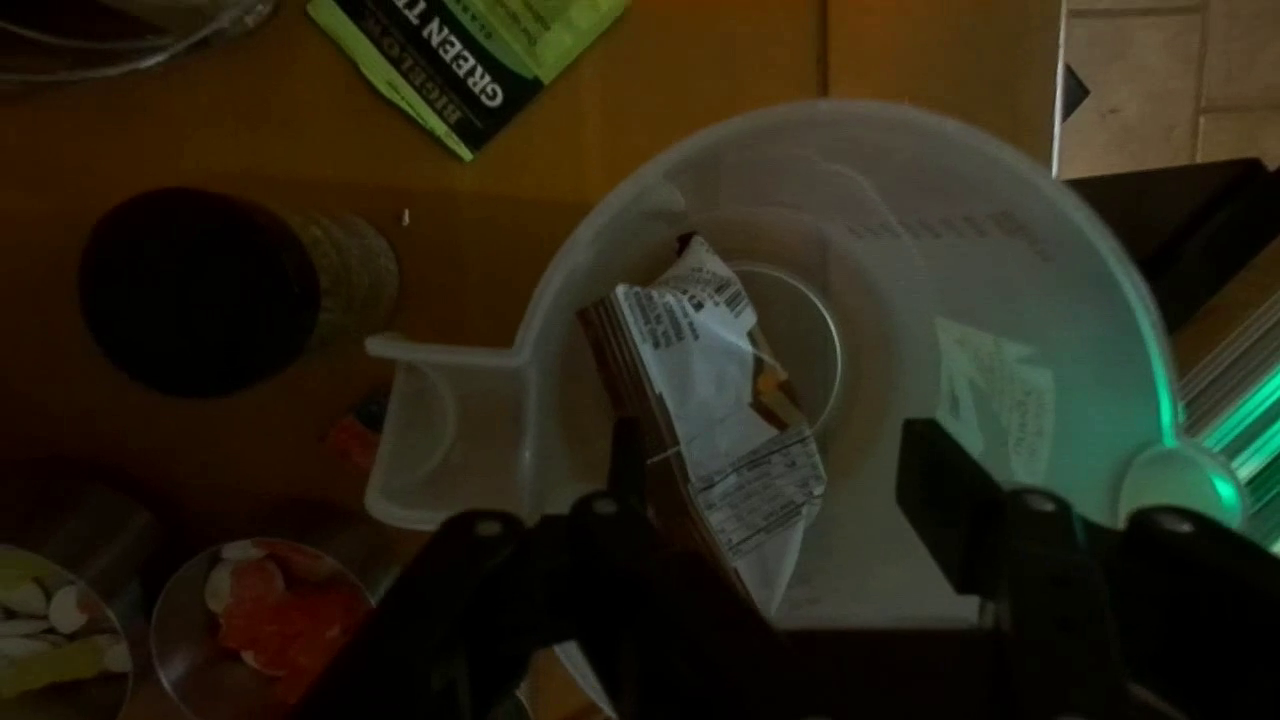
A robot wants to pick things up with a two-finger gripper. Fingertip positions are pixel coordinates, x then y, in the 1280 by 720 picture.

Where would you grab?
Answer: [[229, 151], [282, 416]]

